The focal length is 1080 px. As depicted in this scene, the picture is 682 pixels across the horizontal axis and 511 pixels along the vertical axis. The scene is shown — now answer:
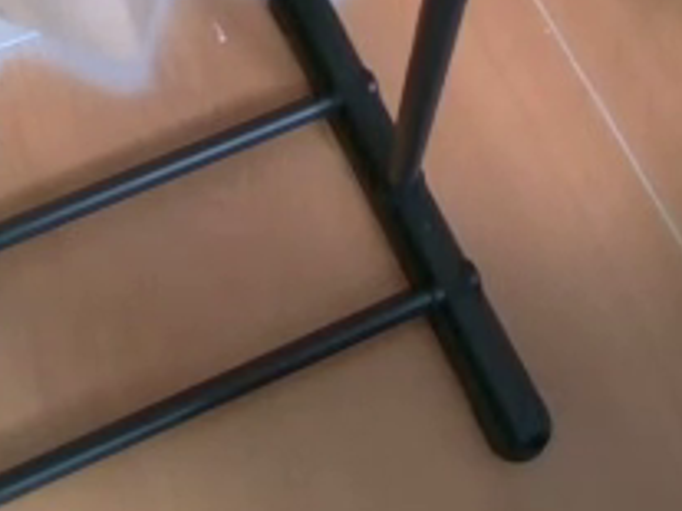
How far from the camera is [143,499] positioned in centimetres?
73.8

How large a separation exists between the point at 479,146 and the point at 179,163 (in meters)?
0.23

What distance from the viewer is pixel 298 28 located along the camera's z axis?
83.8 cm

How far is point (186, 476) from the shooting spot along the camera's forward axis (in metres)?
0.74

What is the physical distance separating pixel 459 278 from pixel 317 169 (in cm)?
14.0

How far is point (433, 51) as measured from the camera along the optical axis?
0.58 metres

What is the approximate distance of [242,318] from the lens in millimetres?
780

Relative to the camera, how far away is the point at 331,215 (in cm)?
80.7

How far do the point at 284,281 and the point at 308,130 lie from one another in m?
0.12

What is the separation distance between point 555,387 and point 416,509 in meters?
0.13

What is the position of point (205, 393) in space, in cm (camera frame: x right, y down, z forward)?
(-9.3, 9.2, 74.6)

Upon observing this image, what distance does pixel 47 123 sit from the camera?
827 millimetres

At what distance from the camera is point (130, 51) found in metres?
0.80

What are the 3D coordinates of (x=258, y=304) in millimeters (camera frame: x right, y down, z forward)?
(-60, 34, 783)

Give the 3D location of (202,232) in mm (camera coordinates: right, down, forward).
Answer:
(-103, -19, 799)

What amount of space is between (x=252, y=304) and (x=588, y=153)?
28.3cm

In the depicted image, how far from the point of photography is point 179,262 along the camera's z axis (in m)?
0.79
